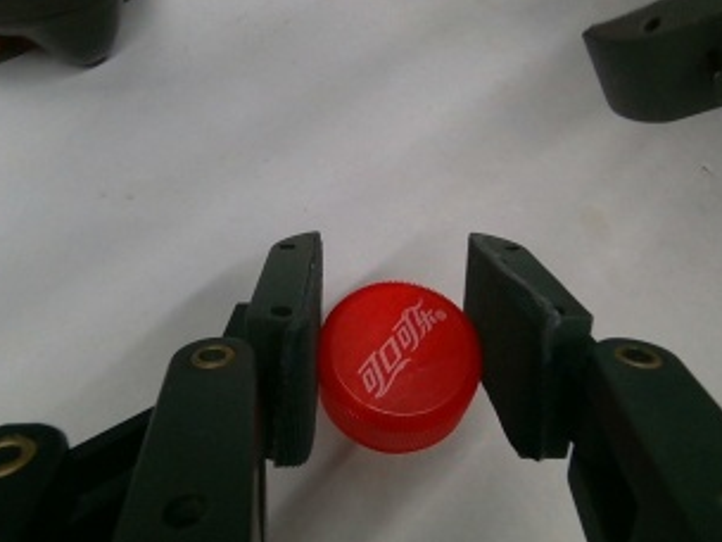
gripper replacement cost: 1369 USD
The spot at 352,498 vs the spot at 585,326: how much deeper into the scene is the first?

3.3 centimeters

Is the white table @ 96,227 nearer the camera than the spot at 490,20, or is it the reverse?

the white table @ 96,227

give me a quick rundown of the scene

A dark two-jaw gripper has its fingers on either side of a red bottle cap with white Chinese lettering. The cap sits on a plain white surface. Parts of other dark objects show at the top left and top right corners.

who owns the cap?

can't tell from the photo

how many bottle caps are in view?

just one

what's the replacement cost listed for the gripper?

It's listed at 1369 USD.

